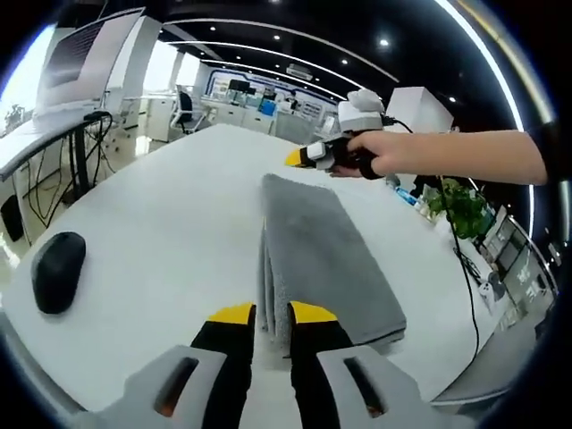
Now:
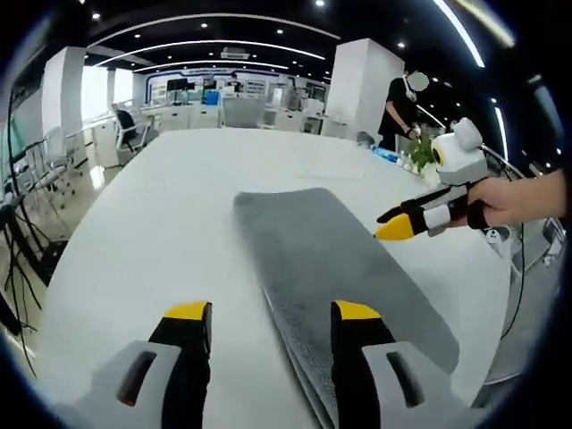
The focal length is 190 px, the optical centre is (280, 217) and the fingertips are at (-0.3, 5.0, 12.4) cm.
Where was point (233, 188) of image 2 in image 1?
[265, 171]
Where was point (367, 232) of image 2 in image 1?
[358, 235]
